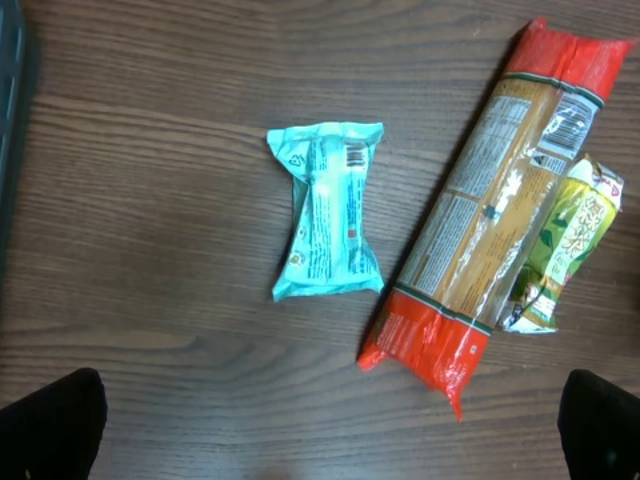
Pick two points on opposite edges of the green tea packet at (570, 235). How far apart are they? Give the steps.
True span ~ 13.8 cm
Endpoints: (520, 332), (605, 168)
Span in pixels = sqrt((605 - 520)**2 + (332 - 168)**2) = 185 px
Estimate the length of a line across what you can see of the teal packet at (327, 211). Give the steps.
True span ~ 12.4 cm
Endpoints: (324, 123), (330, 293)
Span in pixels = sqrt((330 - 324)**2 + (293 - 123)**2) = 170 px
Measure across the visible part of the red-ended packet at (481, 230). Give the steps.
True span ~ 26.5 cm
Endpoints: (416, 373), (572, 35)
Span in pixels = sqrt((572 - 416)**2 + (373 - 35)**2) = 372 px
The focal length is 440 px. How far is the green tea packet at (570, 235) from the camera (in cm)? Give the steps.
Distance = focal length * true span / span in pixels = 440 * 13.8 / 185 = 32.8 cm
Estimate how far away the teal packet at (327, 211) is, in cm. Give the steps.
Distance = focal length * true span / span in pixels = 440 * 12.4 / 170 = 32.1 cm
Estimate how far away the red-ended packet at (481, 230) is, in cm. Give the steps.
Distance = focal length * true span / span in pixels = 440 * 26.5 / 372 = 31.3 cm
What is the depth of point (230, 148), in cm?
32.7
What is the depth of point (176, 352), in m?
0.324
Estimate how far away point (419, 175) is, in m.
0.344
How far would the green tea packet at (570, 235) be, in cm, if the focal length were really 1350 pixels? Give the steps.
Distance = focal length * true span / span in pixels = 1350 * 13.8 / 185 = 100.7 cm
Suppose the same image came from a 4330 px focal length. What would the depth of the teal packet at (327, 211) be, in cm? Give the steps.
Distance = focal length * true span / span in pixels = 4330 * 12.4 / 170 = 315.8 cm
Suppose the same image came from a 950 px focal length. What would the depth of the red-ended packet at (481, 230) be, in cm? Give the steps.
Distance = focal length * true span / span in pixels = 950 * 26.5 / 372 = 67.7 cm
